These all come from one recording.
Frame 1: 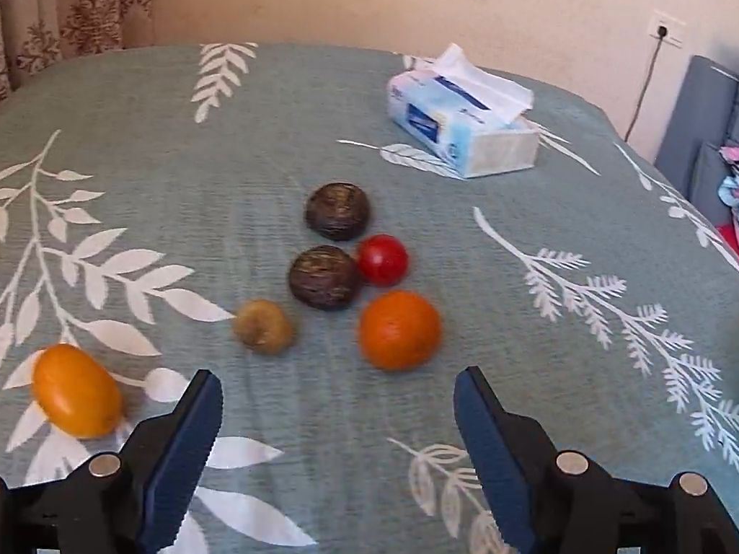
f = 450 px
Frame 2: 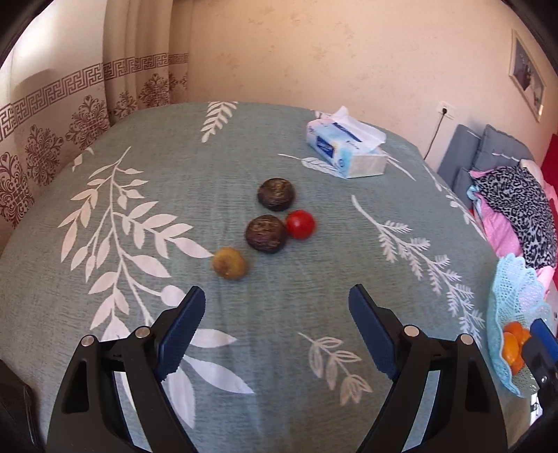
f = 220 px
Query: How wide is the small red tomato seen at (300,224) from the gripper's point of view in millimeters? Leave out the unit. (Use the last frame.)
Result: 30
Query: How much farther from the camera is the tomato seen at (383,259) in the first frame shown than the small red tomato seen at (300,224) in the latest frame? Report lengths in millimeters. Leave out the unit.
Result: 41
